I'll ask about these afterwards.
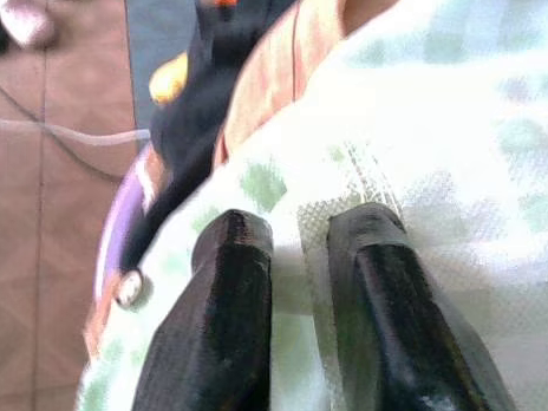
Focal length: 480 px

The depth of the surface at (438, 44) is 13.9 cm.
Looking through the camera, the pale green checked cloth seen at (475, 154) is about 11.5 cm away.
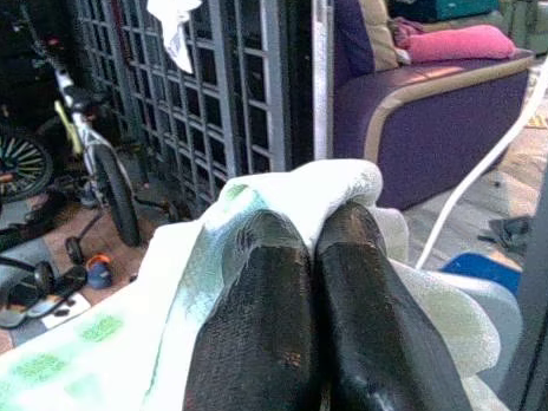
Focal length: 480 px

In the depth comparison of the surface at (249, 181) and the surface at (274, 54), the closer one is the surface at (249, 181).
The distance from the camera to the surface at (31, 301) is 136.5 cm.
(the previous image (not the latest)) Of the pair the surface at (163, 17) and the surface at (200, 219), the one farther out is the surface at (163, 17).
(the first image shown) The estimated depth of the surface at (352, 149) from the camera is 11.3 cm.
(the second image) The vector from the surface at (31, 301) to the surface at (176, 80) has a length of 78.3 cm.
